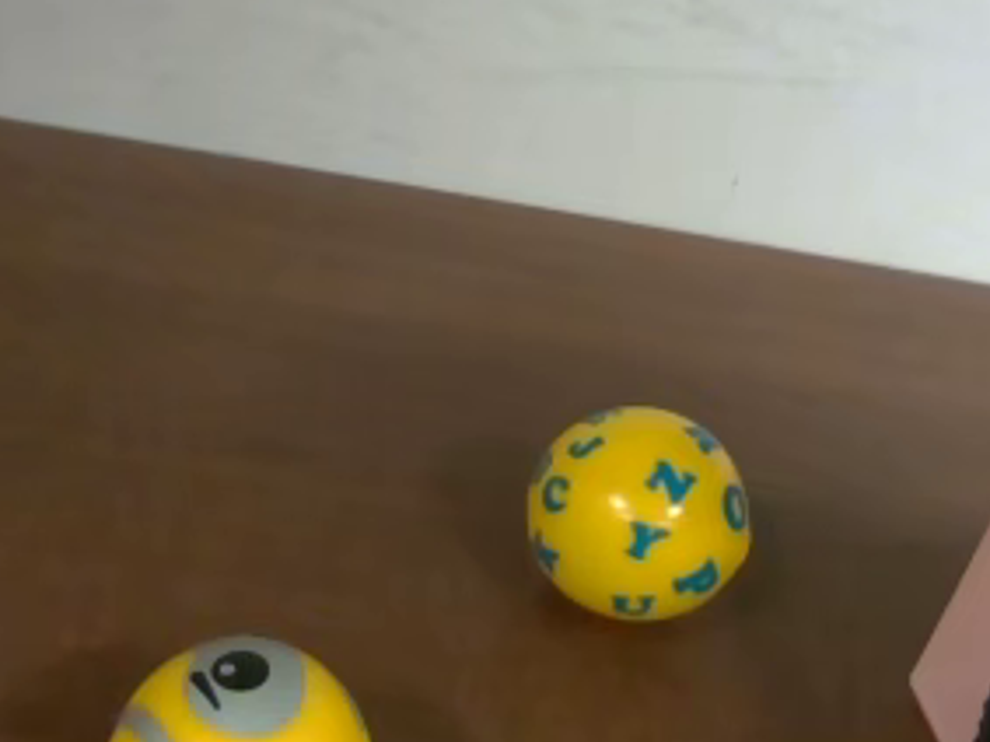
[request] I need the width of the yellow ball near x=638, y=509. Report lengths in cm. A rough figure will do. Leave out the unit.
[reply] 6
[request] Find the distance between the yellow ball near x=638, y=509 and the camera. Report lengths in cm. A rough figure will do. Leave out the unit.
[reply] 32
